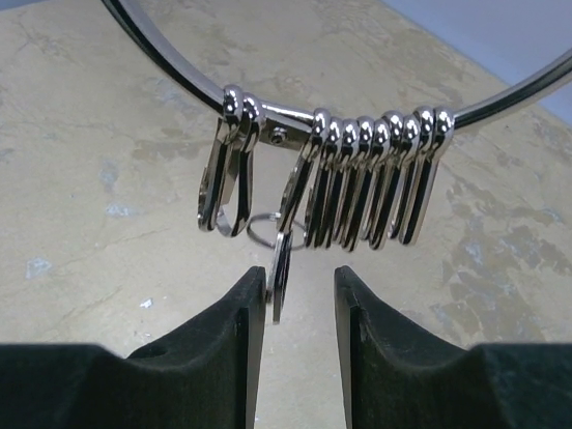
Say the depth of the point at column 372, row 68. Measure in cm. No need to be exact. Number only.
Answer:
48
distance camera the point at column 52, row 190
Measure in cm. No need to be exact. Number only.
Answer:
34
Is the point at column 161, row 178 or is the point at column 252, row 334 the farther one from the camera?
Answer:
point at column 161, row 178
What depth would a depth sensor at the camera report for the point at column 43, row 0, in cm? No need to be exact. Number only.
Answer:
52
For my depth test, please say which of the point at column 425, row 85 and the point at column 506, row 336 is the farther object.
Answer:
point at column 425, row 85
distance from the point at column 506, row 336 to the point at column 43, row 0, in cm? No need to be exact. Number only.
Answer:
63
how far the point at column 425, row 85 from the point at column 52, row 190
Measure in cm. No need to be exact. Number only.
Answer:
40
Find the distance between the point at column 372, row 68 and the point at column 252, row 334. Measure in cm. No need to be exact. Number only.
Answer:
45
